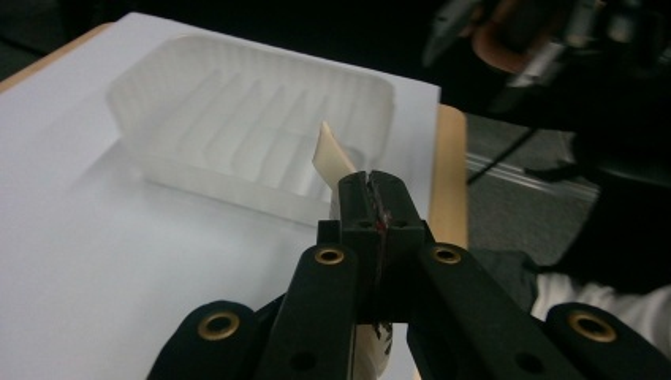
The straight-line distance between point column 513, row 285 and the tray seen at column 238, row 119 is 35.4 centimeters.
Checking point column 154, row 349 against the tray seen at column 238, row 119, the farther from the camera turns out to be the tray seen at column 238, row 119.
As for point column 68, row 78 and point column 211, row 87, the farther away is point column 68, row 78.
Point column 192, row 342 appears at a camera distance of 5.1 centimeters.
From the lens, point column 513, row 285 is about 39.5 centimeters away.
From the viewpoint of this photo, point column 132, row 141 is 29.6 centimeters away.
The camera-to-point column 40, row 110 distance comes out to 37.5 centimeters.
